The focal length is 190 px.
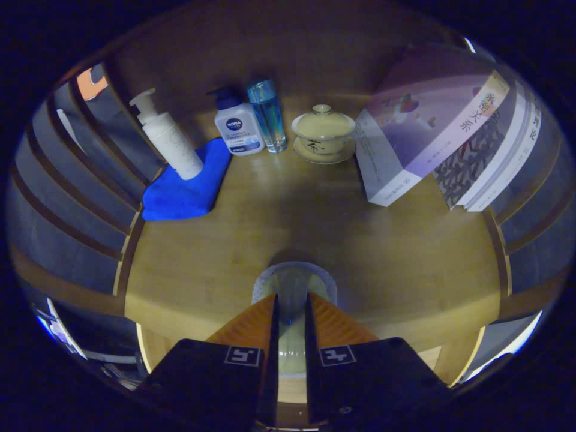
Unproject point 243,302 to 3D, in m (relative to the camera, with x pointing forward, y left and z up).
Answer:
(0.170, 0.044, -0.098)

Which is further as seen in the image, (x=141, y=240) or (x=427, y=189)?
(x=141, y=240)

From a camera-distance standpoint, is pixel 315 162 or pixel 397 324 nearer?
pixel 397 324

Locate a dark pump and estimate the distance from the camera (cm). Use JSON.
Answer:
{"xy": [227, 99], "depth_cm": 18.9}

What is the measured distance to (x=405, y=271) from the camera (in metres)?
0.159

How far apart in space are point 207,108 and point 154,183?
15.8 centimetres

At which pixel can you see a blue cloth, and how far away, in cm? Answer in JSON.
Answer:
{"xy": [185, 186], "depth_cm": 24.8}

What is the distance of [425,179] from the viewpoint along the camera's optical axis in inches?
8.34

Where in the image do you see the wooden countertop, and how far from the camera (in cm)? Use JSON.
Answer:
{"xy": [395, 258], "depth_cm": 16.9}

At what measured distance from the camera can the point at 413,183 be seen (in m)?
0.160

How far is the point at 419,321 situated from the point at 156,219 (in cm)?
36.7

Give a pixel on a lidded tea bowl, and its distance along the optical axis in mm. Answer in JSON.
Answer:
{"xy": [323, 135], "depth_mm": 197}

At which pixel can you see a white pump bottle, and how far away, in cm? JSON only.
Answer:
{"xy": [170, 141], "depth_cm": 20.1}

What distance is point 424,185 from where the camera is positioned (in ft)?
0.680

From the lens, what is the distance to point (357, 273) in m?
0.169

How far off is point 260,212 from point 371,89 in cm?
24.3

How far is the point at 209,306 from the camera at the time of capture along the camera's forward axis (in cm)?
17.1

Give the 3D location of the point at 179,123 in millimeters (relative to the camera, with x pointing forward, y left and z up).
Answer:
(246, 181, 176)

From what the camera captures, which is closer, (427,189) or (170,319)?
(170,319)

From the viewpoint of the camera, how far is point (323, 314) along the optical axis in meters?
0.101

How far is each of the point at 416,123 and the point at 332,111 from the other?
10.8cm

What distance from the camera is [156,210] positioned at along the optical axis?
0.787 ft

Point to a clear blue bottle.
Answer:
(269, 117)
